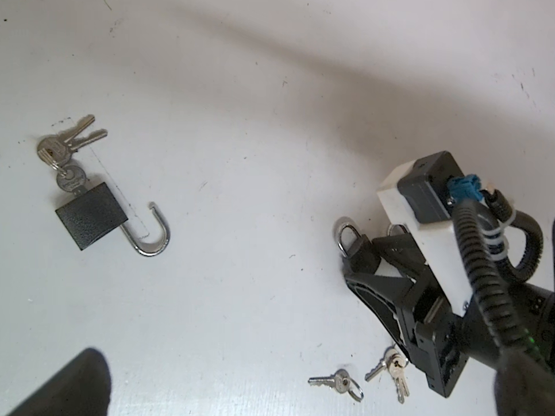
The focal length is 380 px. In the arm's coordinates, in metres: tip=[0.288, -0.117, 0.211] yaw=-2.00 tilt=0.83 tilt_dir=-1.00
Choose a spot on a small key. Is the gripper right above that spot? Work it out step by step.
Small key: pixel (341, 381)
Spot straight below the gripper: (152, 289)
Gap right in the picture ≈ 0.155 m
Gap up in the picture ≈ -0.079 m
Picture right, in the arm's axes = (cos(yaw), sin(yaw)) = (cos(-2.00), sin(-2.00)) = (-0.416, -0.909)
Picture up, in the arm's axes = (-sin(yaw), cos(yaw)) = (0.909, -0.416)
Move = gap right × picture right + gap up × picture up = 0.155 × (-0.416, -0.909) + (-0.079) × (0.909, -0.416) = (-0.136, -0.108) m
Goal = tip + move = (0.288, -0.117) + (-0.136, -0.108) = (0.152, -0.225) m
Distance to move = √((-0.136)² + (-0.108)²) = 0.174 m
Lined up (within 0.02 m)? 0.174 ≥ 0.02, so no
